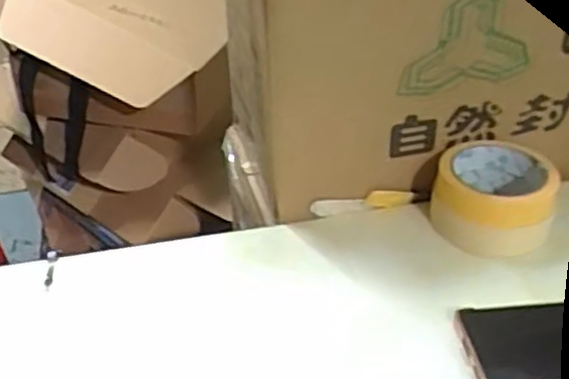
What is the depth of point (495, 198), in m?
0.577
